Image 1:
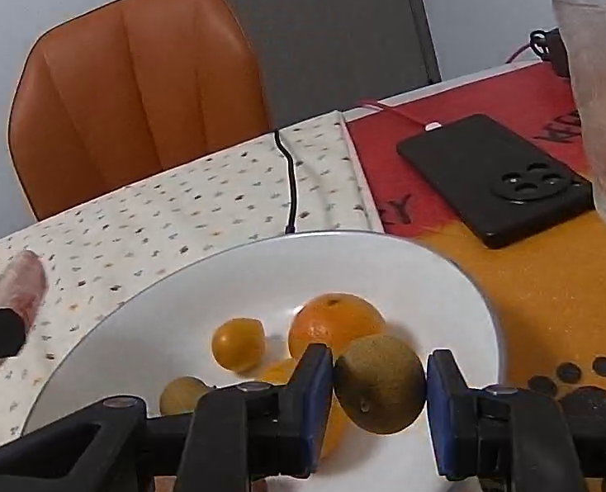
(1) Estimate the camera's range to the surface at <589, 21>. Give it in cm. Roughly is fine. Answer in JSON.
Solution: {"value_cm": 24}
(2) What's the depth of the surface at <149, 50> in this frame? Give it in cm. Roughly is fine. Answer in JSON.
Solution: {"value_cm": 101}
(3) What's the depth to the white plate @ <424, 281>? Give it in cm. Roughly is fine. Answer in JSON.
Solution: {"value_cm": 26}
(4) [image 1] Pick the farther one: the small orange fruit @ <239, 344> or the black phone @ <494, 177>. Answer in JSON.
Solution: {"value": "black phone"}
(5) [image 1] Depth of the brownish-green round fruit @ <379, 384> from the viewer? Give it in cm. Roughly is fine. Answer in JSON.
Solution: {"value_cm": 13}
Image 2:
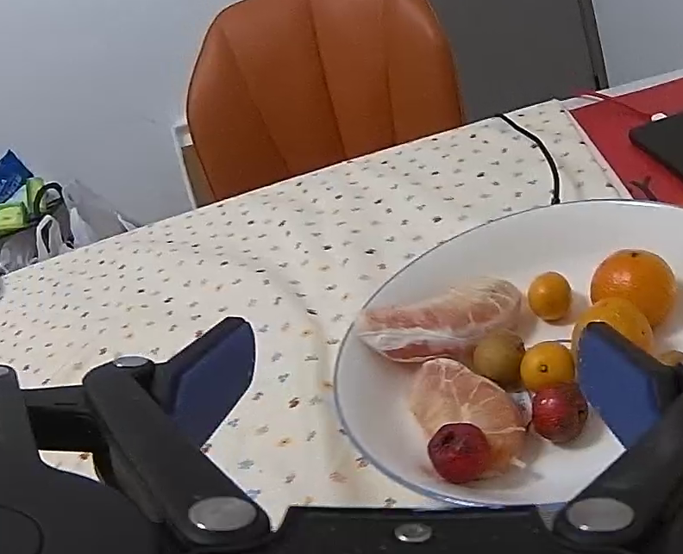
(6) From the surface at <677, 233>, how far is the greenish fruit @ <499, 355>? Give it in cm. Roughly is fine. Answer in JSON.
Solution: {"value_cm": 11}
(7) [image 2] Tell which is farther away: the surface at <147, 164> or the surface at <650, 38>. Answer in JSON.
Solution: {"value": "surface at <147, 164>"}
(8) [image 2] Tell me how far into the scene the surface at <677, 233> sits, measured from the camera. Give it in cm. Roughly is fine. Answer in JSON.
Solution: {"value_cm": 30}
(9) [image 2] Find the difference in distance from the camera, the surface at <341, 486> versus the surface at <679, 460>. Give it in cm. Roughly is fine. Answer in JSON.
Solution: {"value_cm": 22}
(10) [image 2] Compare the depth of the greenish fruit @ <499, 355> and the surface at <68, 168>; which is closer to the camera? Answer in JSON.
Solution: {"value": "greenish fruit @ <499, 355>"}
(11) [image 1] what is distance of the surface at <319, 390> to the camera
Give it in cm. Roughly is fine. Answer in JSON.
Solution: {"value_cm": 12}
